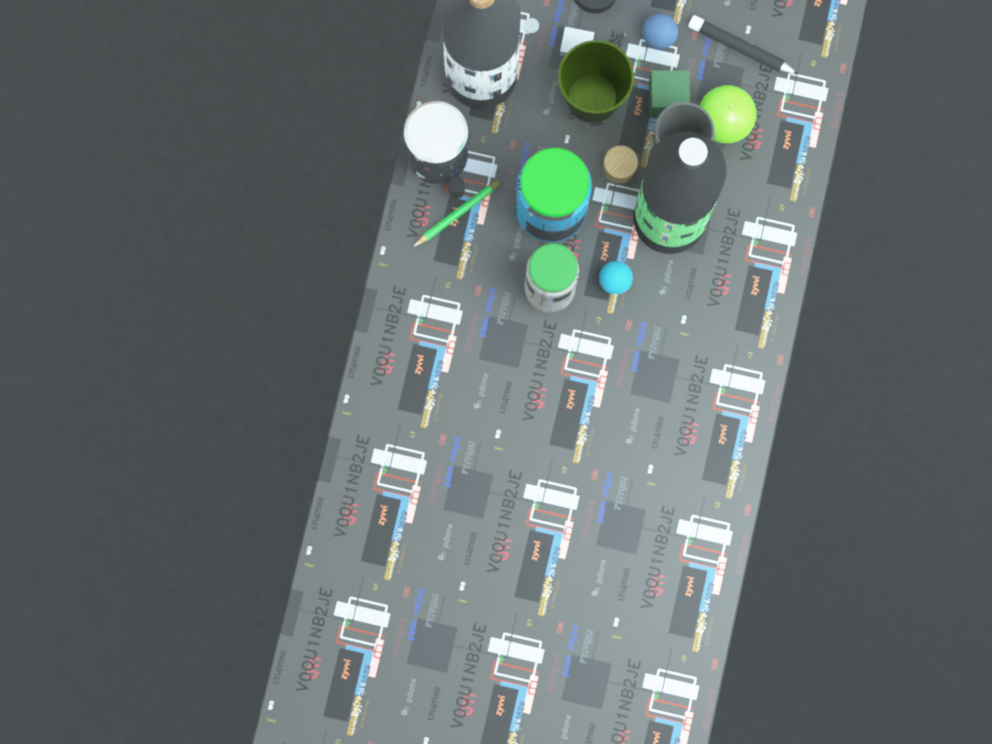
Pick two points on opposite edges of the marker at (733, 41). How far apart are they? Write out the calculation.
Physical size: about 14.4 cm
Opposite edges: (690, 20), (797, 74)
Apparent size = sqrt((797 - 690)^2 + (74 - 20)^2) = 120 px
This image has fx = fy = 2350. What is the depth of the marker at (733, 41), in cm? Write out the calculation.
Distance from the camera = focal length * physical size / apparent size = 2350 * 14.4 / 120 = 282.0 cm
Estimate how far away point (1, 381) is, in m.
3.655
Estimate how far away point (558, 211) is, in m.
2.686
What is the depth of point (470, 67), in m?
2.683
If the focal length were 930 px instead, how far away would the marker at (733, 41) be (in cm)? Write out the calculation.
Distance from the camera = focal length * physical size / apparent size = 930 * 14.4 / 120 = 111.6 cm
